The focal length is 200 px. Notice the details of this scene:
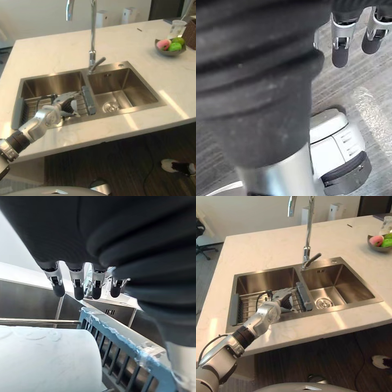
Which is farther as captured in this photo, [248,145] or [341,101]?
[341,101]

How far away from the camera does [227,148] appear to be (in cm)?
7.8

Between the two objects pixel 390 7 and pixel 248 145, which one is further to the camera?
pixel 390 7

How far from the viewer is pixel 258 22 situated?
0.048 m

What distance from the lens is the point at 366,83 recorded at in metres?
0.624

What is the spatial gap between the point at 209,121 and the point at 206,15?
3.6 centimetres

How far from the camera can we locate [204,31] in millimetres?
61

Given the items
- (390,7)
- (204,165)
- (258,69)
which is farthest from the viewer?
(204,165)

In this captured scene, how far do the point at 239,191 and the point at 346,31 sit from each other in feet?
0.407

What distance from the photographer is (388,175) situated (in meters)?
0.612

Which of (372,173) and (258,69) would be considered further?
(372,173)

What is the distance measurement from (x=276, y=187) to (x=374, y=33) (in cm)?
12.2

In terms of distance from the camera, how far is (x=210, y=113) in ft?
0.225

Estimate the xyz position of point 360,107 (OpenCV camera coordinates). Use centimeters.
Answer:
(20.8, 3.1, 62.5)

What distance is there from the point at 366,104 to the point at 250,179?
589 mm

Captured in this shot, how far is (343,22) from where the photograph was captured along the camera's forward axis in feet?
0.422

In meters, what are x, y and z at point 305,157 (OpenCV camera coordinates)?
(0.005, 0.027, 0.092)

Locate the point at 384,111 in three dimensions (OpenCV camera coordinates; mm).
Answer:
(278, 43, 616)

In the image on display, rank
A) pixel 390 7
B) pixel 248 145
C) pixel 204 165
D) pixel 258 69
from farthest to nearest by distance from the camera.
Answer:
pixel 204 165
pixel 390 7
pixel 248 145
pixel 258 69

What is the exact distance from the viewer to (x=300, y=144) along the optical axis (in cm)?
8.7

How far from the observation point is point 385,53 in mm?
618

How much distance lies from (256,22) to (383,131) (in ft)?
2.119

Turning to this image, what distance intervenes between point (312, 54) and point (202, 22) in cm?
3.5
